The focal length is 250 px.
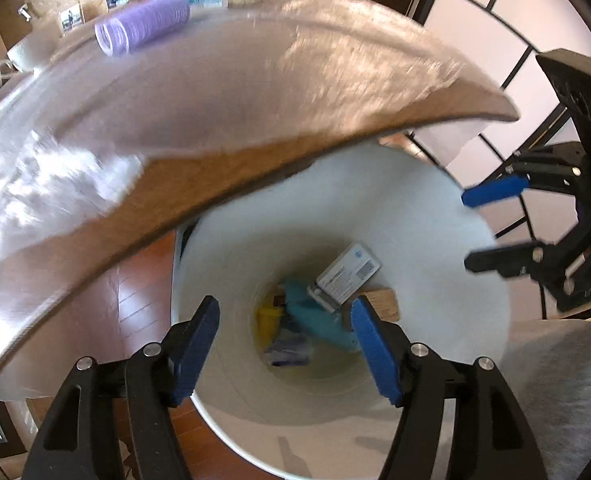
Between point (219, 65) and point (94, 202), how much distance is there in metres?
0.089

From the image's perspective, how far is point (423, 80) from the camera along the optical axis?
121mm

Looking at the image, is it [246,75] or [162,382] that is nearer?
[162,382]

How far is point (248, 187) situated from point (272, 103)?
4.1 centimetres

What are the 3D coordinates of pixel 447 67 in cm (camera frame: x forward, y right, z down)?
(14.7, 13.8, -15.3)

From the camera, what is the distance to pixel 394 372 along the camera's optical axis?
2.55 inches

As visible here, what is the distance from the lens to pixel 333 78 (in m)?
0.102

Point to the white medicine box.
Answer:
(345,275)

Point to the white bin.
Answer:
(427, 229)

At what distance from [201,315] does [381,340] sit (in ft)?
0.229

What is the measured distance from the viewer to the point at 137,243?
0.062 m

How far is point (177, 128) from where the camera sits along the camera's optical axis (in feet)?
0.256

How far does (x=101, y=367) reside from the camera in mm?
58

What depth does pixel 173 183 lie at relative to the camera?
0.069 metres

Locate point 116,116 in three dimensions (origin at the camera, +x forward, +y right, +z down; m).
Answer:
(0.079, -0.079, -0.056)

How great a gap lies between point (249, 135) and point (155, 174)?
35 mm

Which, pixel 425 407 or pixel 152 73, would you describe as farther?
pixel 152 73

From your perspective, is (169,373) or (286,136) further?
(286,136)

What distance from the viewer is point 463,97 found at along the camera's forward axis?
125 mm
